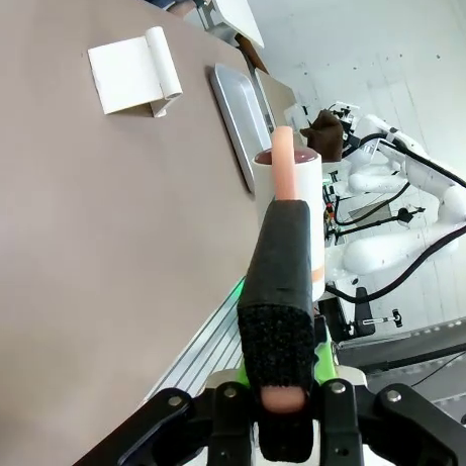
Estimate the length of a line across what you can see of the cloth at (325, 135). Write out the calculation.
True span: about 10.9 cm
Opposite edges: (313, 122), (341, 151)
Apparent span = sqrt((341 - 313)^2 + (151 - 122)^2) = 40 px
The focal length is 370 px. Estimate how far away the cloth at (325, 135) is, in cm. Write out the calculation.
Distance from the camera = focal length * true span / apparent span = 370 * 10.9 / 40 = 100.8 cm
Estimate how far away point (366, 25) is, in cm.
338.4
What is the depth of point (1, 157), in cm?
28.4
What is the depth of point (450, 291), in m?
3.834
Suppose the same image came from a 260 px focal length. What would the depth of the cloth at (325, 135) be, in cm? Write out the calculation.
Distance from the camera = focal length * true span / apparent span = 260 * 10.9 / 40 = 70.8 cm
